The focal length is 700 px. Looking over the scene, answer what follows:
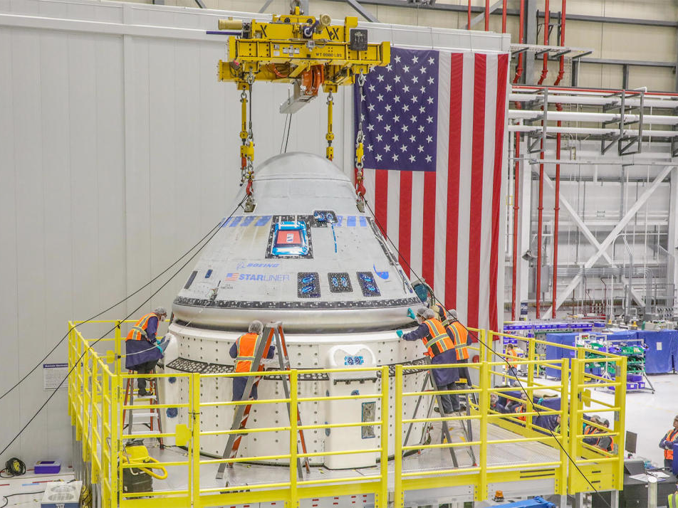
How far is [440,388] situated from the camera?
879 centimetres

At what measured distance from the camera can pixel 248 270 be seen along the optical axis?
367 inches

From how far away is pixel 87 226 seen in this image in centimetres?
1307

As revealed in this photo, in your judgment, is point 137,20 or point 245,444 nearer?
point 245,444

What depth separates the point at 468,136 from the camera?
14987 mm

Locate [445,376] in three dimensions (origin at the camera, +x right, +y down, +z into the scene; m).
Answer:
(1.34, 1.54, 8.74)

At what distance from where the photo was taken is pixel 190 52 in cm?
1351

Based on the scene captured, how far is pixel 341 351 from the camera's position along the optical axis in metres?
8.50

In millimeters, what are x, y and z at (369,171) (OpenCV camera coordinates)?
(651, -1728, 14602)

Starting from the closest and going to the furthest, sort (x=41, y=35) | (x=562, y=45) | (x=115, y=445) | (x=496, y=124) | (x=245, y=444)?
(x=115, y=445) → (x=245, y=444) → (x=41, y=35) → (x=496, y=124) → (x=562, y=45)

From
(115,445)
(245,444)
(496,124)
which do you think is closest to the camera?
(115,445)

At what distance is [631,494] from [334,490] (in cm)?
525

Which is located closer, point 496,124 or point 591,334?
point 496,124

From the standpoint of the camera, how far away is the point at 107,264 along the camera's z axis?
1317 cm

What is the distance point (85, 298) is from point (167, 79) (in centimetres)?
447

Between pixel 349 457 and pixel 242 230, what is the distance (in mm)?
3478

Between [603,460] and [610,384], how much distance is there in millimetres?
964

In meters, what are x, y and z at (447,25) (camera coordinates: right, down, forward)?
(3.84, -8.07, 24.58)

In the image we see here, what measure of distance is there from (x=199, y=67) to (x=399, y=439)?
8.89 meters

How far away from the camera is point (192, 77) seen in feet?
44.5

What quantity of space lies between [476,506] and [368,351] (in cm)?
228

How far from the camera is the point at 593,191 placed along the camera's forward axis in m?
28.8

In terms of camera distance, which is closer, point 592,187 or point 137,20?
point 137,20
